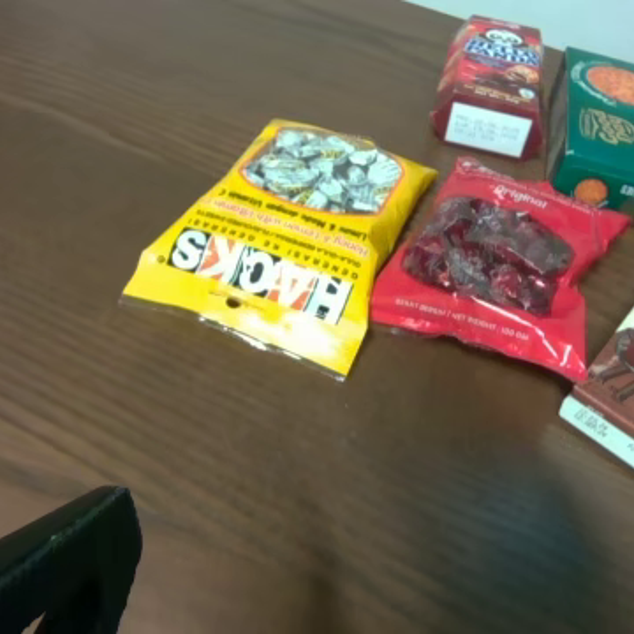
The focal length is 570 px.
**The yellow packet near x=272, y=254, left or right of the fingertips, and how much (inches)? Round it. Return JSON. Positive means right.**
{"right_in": -2}

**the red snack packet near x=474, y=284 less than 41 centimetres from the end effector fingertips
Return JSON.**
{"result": true}

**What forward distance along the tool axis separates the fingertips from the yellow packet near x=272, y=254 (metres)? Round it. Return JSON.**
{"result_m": 0.19}

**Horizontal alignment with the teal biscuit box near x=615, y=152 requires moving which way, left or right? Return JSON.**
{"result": "right"}

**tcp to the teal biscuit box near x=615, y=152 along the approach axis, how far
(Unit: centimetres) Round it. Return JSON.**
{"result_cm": 29}

